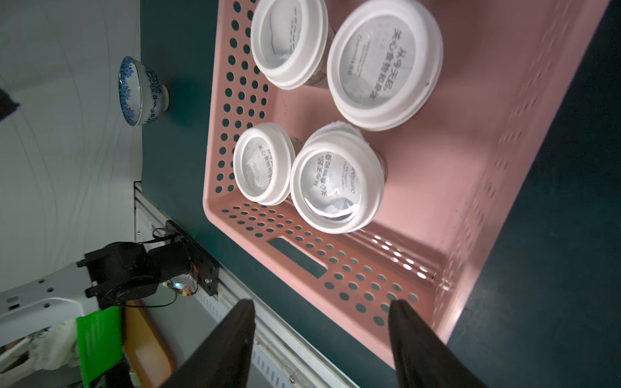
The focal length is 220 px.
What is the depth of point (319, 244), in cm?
22.7
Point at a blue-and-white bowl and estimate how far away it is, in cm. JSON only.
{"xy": [143, 94], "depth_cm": 38.4}
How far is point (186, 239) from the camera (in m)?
0.441
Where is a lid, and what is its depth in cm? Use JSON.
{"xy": [385, 58], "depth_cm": 13.4}
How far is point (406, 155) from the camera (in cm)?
20.0
